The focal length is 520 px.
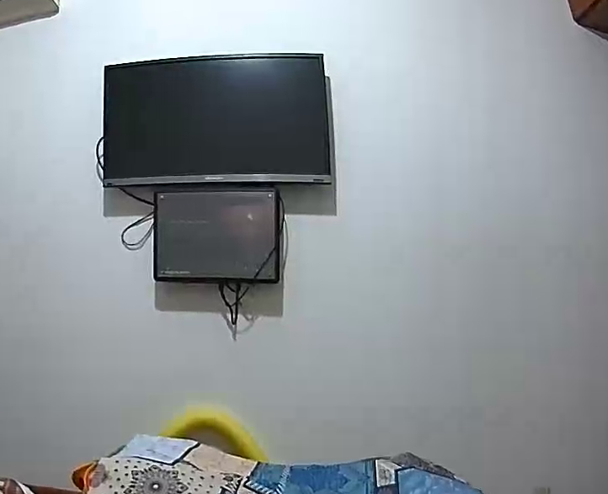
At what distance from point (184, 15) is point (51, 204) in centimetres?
83.4

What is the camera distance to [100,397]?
1603 mm

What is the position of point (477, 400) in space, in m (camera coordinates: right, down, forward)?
(0.606, 0.468, 1.644)

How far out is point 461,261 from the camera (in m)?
1.671

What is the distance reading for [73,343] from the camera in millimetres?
1612

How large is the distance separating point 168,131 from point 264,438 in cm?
103.4

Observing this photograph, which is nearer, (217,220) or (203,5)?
(217,220)

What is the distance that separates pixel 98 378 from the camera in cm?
160.7

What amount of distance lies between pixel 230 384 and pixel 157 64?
1.084 meters

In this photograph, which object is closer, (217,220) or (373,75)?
(217,220)

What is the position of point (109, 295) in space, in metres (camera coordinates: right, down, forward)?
(-0.637, 0.153, 1.630)

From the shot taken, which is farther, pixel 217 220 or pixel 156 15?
pixel 156 15

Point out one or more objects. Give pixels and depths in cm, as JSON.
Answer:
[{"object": "wall", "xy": [456, 193], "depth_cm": 168.7}]

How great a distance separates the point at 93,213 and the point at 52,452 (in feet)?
2.850

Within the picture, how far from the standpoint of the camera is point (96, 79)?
5.533 ft

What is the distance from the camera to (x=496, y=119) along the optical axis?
1.714 meters

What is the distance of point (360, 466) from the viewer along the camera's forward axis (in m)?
1.006

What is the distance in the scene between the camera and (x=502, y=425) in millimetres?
1642
